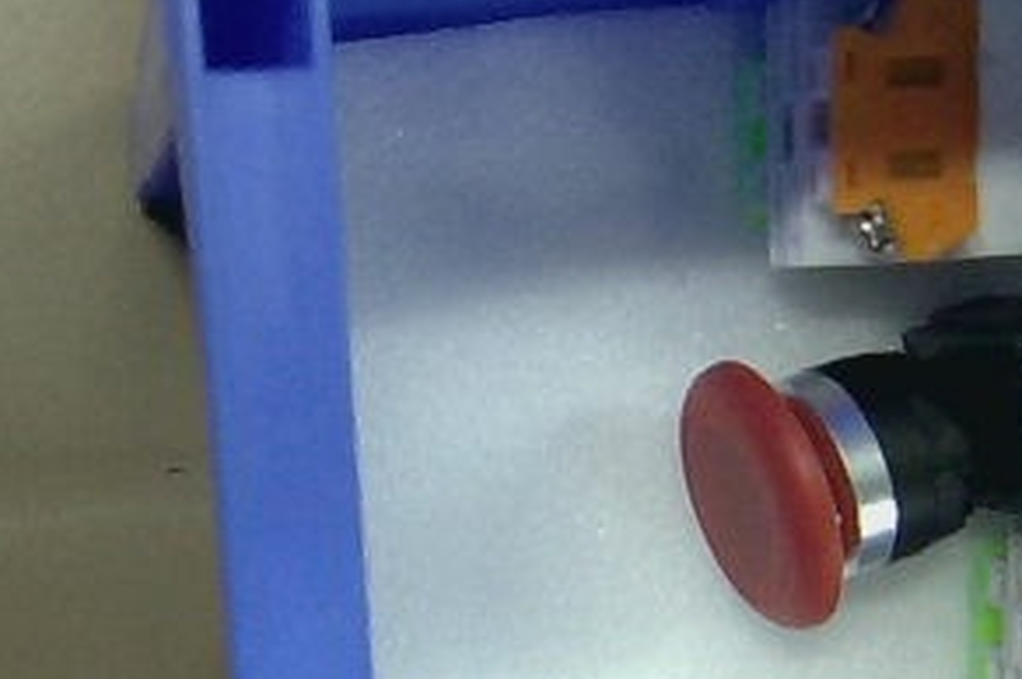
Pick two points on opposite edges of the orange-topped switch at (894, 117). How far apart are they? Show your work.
True span: about 1.9 cm
Endpoints: (834, 117), (978, 117)
Span in the image = 978 - 834 = 144 px
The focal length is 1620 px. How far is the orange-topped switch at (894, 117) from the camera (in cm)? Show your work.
Distance from the camera = focal length * true span / span in the image = 1620 * 1.9 / 144 = 21.4 cm
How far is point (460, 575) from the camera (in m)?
0.248
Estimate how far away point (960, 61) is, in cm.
21.4
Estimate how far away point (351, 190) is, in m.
0.239
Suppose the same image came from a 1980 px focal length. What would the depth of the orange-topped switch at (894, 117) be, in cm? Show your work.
Distance from the camera = focal length * true span / span in the image = 1980 * 1.9 / 144 = 26.1 cm
